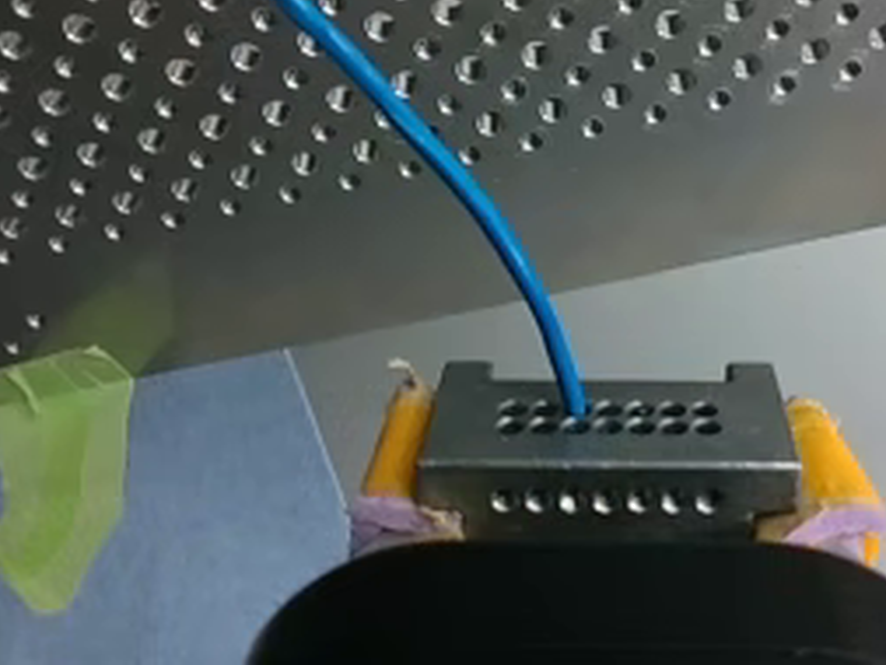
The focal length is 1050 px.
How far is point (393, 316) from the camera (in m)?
0.382
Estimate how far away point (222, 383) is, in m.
0.558
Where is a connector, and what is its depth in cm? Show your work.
Pixel: (604, 474)
Opposite edges: (421, 449), (796, 449)
Size in the image = 796 − 421 = 375 px
Real size ≈ 4.0 cm
Distance = focal length × real size / size in the image = 1050 × 4.0 / 375 = 11.2 cm
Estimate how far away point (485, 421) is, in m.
0.117
